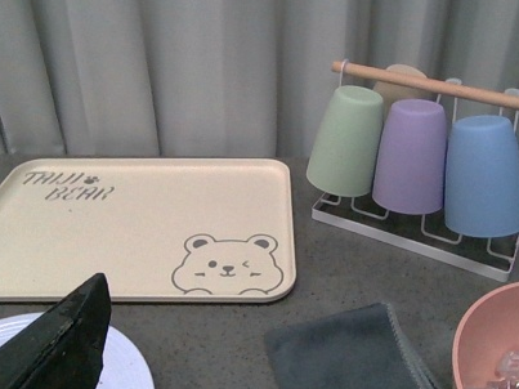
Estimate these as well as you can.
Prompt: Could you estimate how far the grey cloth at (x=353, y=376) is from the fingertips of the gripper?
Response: Looks like 36.1 centimeters.

